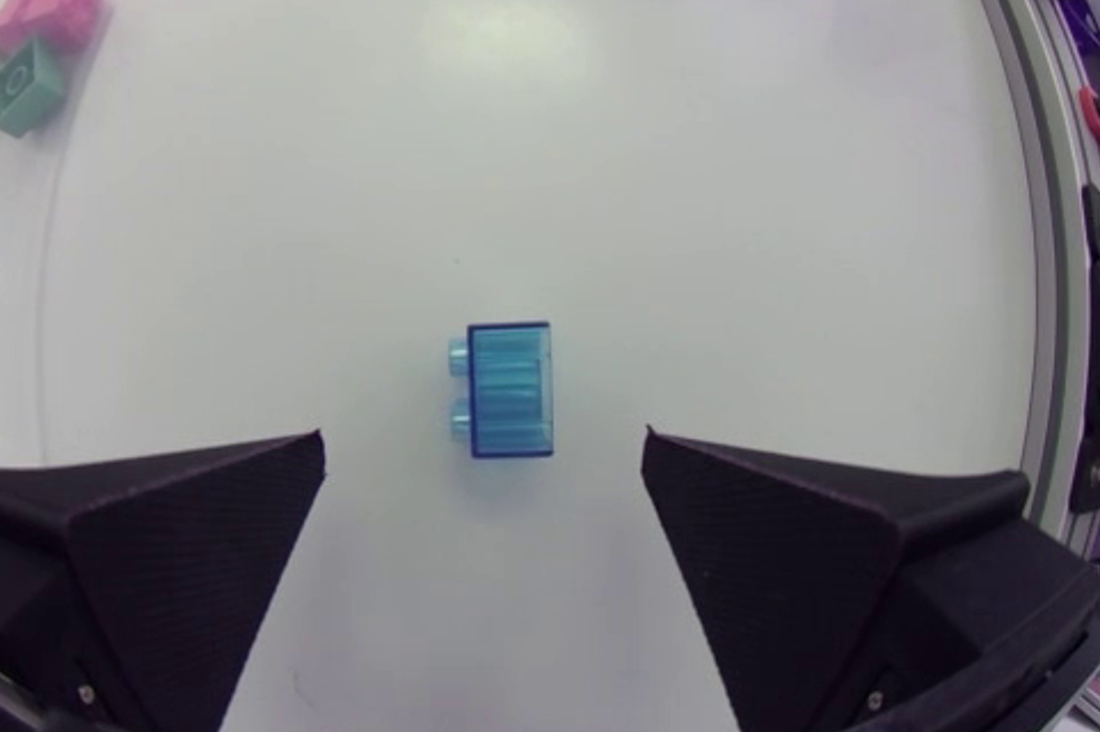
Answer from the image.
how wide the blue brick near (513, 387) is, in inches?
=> 0.7
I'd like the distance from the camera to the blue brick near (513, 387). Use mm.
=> 118
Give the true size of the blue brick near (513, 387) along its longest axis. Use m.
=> 0.030
